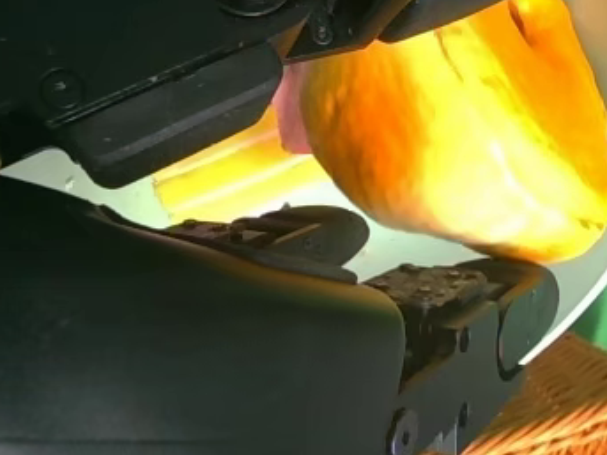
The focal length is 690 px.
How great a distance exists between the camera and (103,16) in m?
0.07

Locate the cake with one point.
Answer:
(476, 121)

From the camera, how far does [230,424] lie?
66 millimetres

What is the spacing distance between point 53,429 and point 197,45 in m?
0.04

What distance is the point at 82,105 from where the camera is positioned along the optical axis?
0.07 m

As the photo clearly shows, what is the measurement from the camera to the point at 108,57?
7.4 cm

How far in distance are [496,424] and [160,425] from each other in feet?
0.79

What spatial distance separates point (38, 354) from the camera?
0.185 feet

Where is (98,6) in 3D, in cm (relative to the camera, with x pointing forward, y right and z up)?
(7.4, -2.1, 2.3)

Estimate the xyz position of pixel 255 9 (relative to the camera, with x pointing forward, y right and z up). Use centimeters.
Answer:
(7.9, -0.6, 2.5)

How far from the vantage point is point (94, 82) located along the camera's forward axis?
2.87 inches

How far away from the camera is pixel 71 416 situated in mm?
57

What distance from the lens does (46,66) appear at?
72mm
